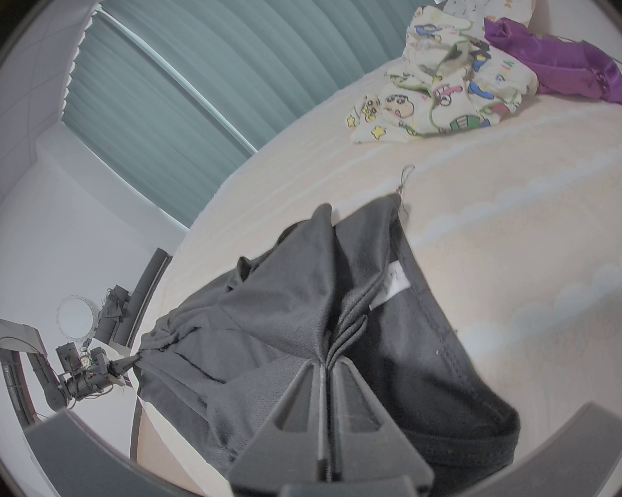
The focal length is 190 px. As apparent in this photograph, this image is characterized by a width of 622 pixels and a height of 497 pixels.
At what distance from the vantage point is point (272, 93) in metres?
1.182

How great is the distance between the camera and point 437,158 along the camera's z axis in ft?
0.492

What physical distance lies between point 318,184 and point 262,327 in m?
0.207

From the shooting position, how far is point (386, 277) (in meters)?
0.111

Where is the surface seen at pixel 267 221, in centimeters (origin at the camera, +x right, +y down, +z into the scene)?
(-7.0, -4.4, 30.5)

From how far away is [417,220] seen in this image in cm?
12.9

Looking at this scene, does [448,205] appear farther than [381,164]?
No

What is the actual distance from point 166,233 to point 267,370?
270.6cm

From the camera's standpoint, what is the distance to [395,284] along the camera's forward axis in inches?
4.26

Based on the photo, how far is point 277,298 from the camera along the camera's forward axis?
0.440 ft

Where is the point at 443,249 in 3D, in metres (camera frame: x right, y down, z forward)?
(0.084, 0.000, 0.104)

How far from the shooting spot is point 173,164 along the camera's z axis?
1644mm

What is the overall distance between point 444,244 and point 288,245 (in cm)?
11.8

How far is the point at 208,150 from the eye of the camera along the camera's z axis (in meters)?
1.556

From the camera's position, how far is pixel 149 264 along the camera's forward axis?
1.807m

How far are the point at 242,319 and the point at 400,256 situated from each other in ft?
0.439

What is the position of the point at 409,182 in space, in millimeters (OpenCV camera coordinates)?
(89, -62, 156)

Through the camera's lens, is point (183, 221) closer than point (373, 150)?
No

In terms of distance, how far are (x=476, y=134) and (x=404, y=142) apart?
0.082 metres

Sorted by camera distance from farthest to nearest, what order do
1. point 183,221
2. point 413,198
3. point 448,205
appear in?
point 183,221 → point 413,198 → point 448,205

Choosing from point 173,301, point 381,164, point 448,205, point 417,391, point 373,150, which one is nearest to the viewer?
point 417,391

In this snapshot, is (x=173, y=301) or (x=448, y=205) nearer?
(x=448, y=205)

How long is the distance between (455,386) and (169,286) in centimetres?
81.1
